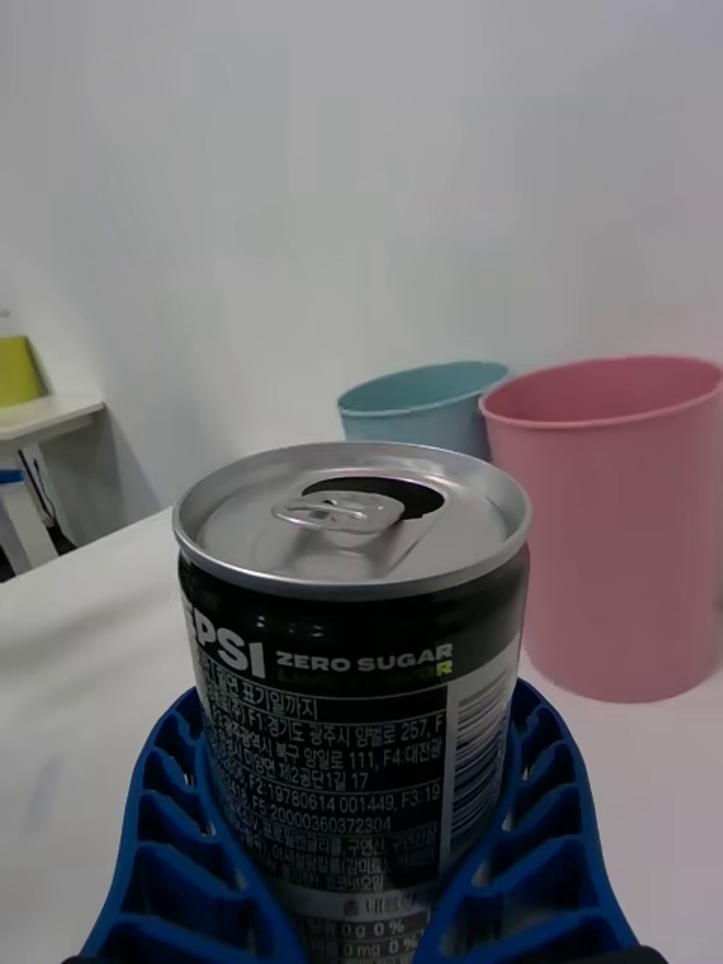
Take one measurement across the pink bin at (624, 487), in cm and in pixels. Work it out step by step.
Real size ~ 27.0 cm
Edge pixels: (601, 360), (601, 698)
Apparent size = 698 - 360 = 338 px
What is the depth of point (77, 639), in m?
0.698
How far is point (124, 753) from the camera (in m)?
0.500
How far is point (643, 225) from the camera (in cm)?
44.0
